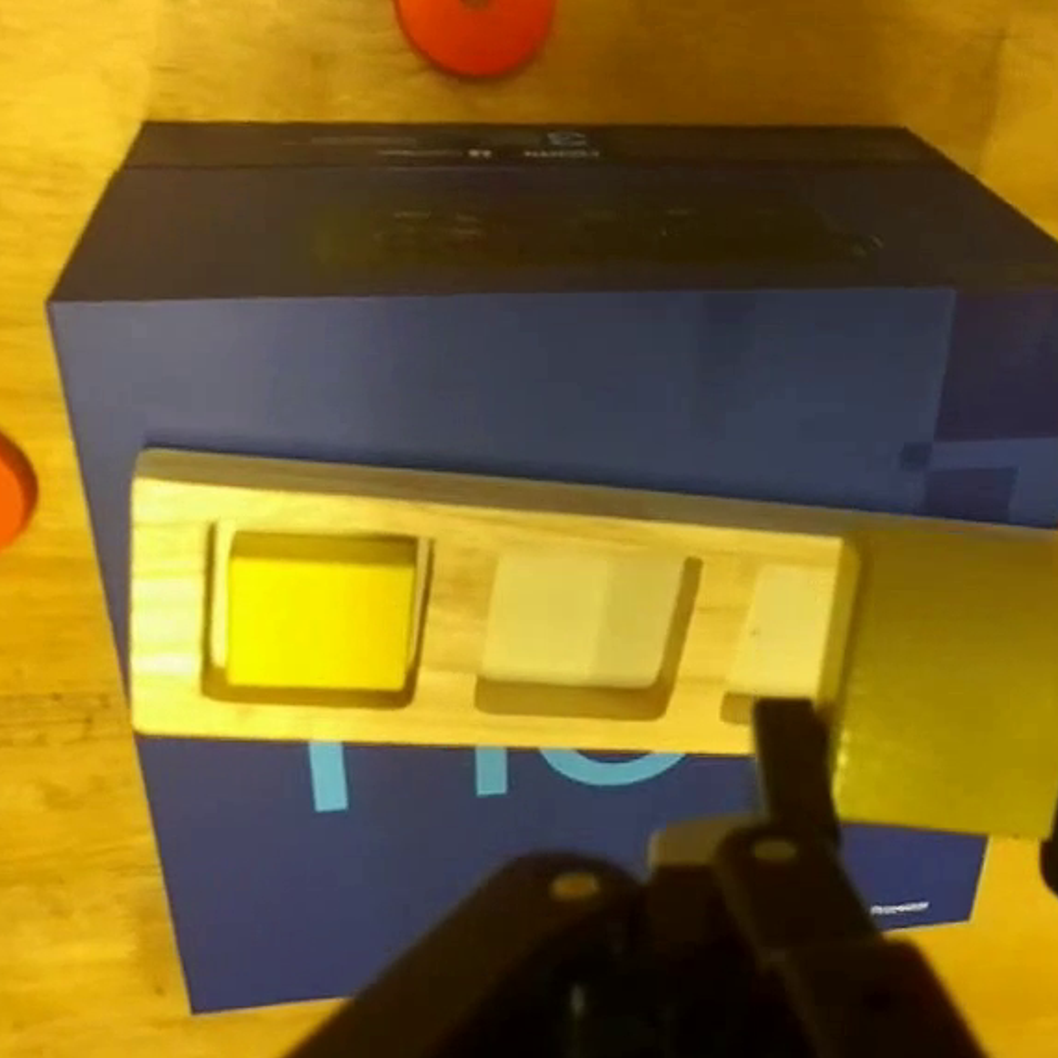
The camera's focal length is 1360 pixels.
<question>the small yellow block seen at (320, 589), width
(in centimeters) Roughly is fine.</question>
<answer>3 centimetres.</answer>
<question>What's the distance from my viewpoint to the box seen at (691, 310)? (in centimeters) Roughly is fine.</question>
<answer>24 centimetres.</answer>
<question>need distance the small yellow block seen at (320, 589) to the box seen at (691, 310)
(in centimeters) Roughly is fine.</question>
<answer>8 centimetres.</answer>
